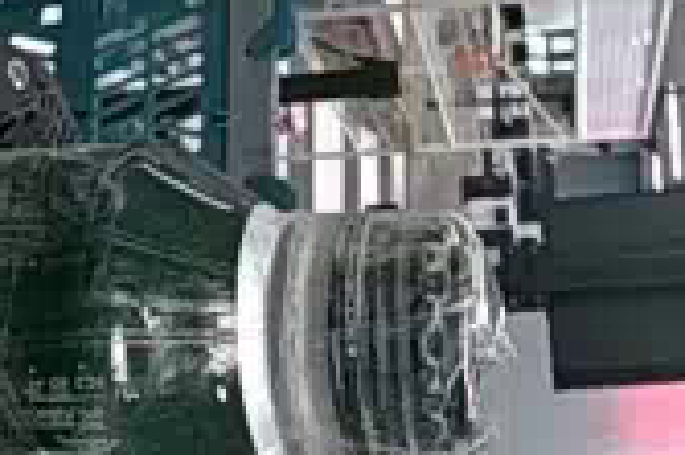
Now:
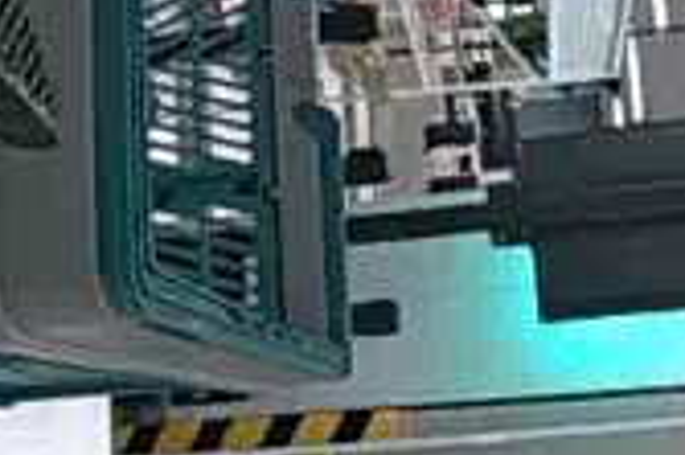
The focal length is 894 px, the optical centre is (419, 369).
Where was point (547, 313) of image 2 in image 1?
[562, 381]
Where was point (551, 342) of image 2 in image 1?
[572, 408]
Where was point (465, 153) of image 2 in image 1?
[501, 206]
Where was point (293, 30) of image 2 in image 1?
[251, 96]
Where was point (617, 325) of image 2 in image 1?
[640, 392]
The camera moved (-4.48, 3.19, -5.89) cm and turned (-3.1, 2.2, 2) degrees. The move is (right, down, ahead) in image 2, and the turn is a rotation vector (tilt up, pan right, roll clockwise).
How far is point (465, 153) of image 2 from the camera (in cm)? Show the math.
Match in image 1: (501, 206)
Lens distortion: small
With the camera's turn undone = (501, 206) rotated by (3.1, -2.2, -2) degrees = (461, 154)
Shift in x = 461 - 465 = -4 px, too small to triangulate
Depth by eye ≈ 894.7 cm
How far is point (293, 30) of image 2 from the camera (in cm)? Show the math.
Match in image 1: (251, 96)
Lens distortion: small
With the camera's turn undone = (251, 96) rotated by (3.1, -2.2, -2) degrees = (201, 47)
Shift in x = 201 - 293 = -92 px
Pixels from centre = 201 - 419 = -218 px
Depth = (focal length · move right - pixels from centre · move ahead) / shift = (894 · (-4.48) - (-218) · (-5.89)) / (-92) = (-4005.12 - 1284.02) / (-92) = -5289.14 / (-92) = 57.5 cm
